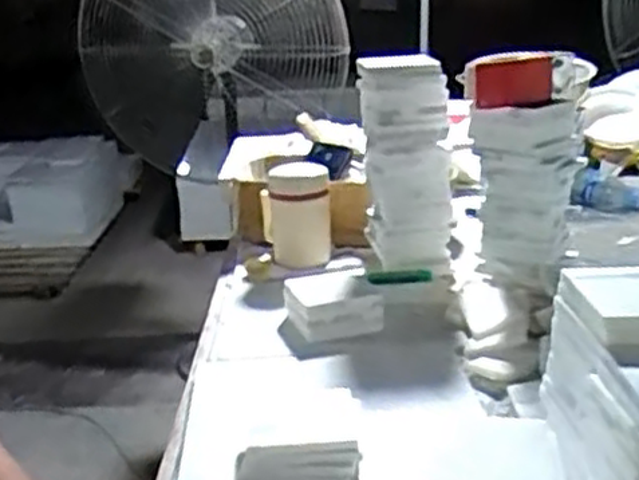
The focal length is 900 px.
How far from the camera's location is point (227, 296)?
4.221 feet

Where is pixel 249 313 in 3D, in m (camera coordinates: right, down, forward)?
(-0.094, 0.099, 1.215)

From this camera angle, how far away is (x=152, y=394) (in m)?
2.60

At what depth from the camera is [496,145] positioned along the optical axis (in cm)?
115.0

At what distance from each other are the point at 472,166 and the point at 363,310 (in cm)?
67.8

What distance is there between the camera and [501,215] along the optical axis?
1.18 metres

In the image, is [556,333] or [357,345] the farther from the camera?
[357,345]

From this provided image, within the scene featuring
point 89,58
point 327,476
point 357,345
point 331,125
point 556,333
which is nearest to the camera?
point 556,333

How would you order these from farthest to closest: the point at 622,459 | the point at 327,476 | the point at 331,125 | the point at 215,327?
the point at 331,125, the point at 215,327, the point at 327,476, the point at 622,459

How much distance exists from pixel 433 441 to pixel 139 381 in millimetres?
1916

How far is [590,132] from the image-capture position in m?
1.74

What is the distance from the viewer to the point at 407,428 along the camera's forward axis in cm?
92.3

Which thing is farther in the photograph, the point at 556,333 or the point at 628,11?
the point at 628,11

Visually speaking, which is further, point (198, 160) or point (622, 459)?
point (198, 160)

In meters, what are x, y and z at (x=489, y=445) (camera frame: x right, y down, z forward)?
(0.165, 0.199, 0.871)

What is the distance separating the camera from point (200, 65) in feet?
7.31

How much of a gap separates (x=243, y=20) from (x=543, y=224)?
121.0cm

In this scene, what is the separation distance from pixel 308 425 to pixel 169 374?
71.97 inches

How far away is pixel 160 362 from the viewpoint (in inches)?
108.28

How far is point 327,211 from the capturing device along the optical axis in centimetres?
136.3

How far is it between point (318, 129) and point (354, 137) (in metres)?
0.09

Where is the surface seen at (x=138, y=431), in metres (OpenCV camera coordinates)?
(-0.508, 0.537, 2.528)

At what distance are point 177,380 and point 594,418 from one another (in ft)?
6.90
